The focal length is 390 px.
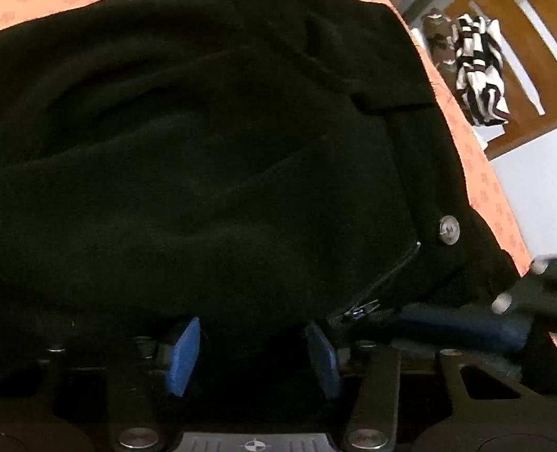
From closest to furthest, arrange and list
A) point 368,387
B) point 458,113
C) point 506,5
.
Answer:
1. point 368,387
2. point 458,113
3. point 506,5

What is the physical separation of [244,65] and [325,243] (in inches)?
3.65

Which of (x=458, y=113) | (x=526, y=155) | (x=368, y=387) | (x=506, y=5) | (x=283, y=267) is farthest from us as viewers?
(x=526, y=155)

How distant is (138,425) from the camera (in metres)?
0.061

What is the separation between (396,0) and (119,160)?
2.789 feet

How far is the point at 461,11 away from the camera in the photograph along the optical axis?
755 millimetres

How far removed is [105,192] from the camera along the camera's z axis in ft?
0.470

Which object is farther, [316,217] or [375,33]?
[375,33]

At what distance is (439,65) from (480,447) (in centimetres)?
77.1

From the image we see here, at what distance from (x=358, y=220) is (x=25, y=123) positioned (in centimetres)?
15.9

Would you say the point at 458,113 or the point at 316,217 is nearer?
the point at 316,217

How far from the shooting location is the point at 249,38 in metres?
0.173

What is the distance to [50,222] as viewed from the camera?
0.128m

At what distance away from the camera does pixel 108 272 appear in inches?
5.30

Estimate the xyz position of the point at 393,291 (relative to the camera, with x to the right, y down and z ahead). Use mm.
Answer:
(62, 35, 202)

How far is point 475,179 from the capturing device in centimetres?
29.5

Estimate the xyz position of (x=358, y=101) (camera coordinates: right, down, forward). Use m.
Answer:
(0.044, -0.067, 0.202)

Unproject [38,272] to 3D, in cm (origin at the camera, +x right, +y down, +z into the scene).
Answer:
(-8.6, 1.7, 12.0)

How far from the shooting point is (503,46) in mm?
722

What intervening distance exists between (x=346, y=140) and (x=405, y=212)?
0.052m

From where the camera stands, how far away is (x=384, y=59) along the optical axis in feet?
0.708

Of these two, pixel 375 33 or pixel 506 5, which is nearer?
pixel 375 33

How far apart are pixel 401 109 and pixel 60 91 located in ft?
0.583
